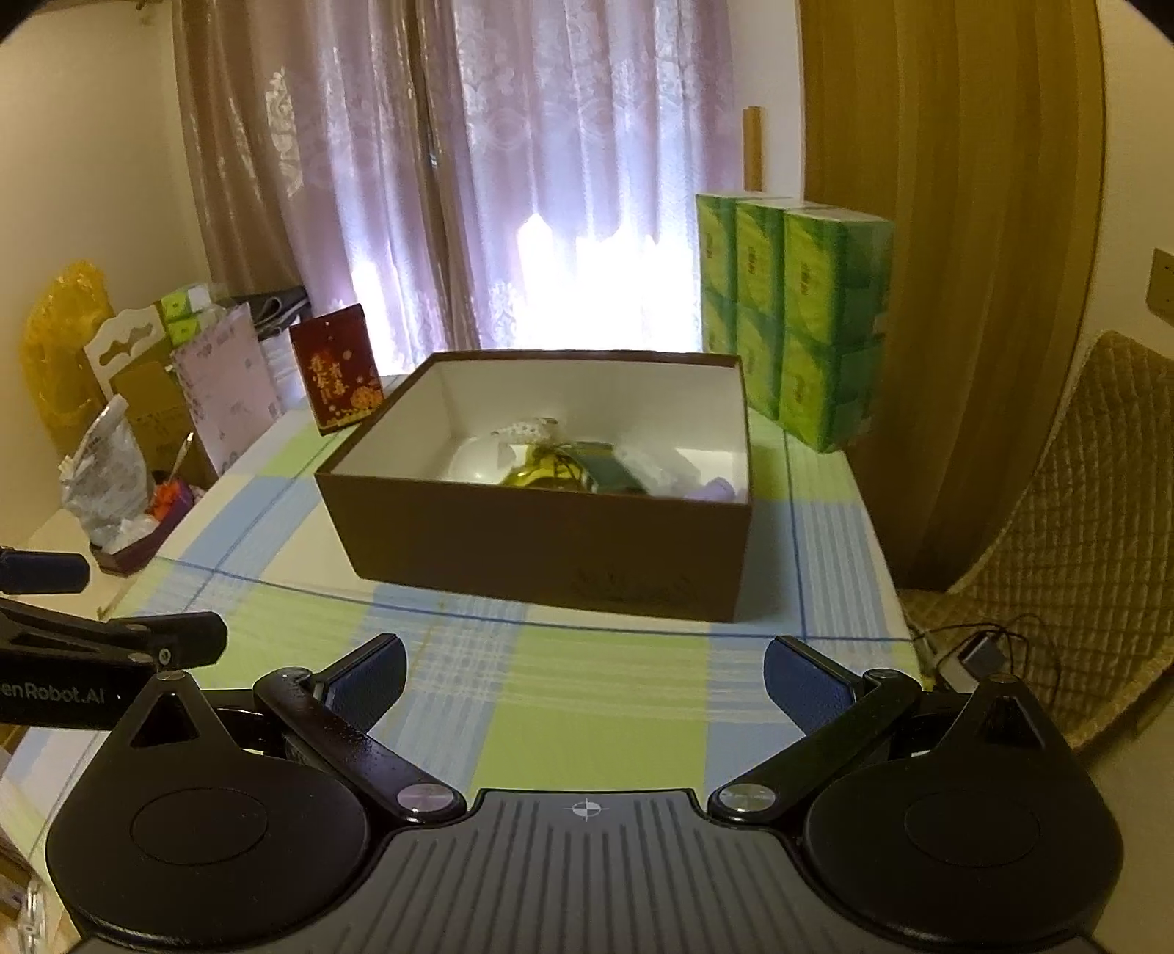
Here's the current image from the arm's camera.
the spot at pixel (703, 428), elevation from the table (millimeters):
31
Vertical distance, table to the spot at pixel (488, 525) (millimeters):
84
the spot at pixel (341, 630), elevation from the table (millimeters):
0
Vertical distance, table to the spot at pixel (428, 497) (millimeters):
105
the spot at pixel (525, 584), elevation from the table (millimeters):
23
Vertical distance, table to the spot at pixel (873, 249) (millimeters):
240
